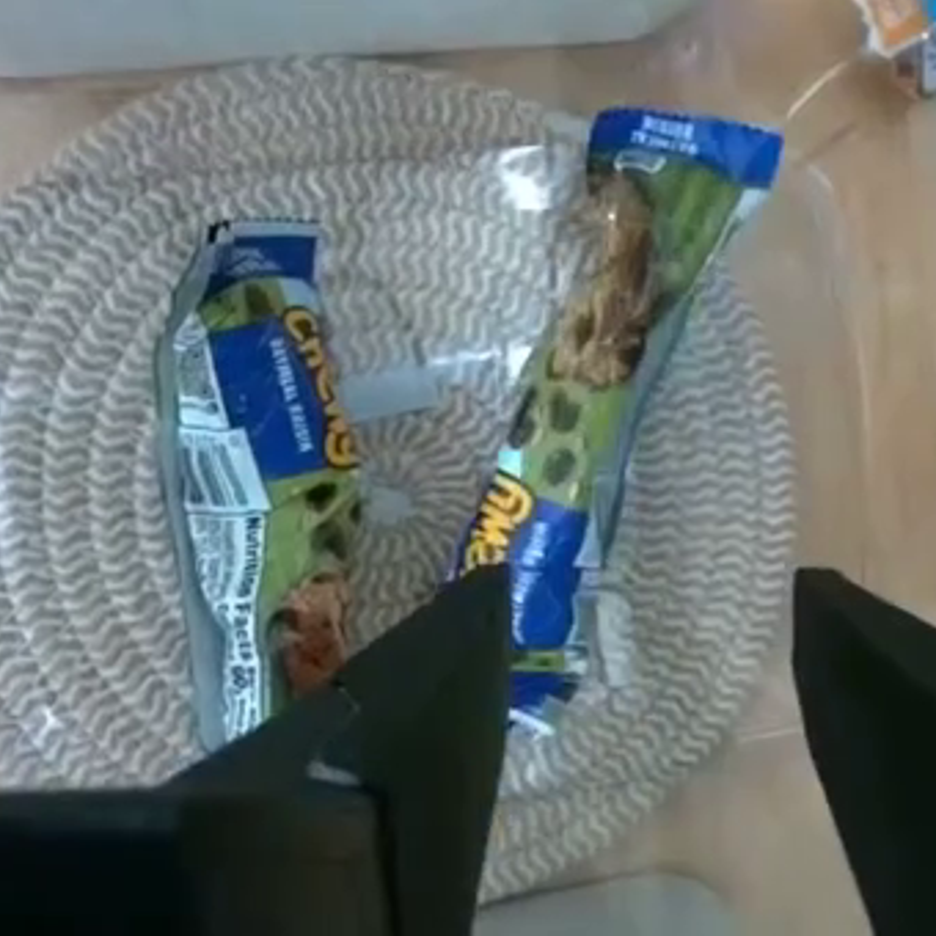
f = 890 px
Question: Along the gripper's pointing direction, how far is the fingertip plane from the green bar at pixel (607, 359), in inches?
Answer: 3.0

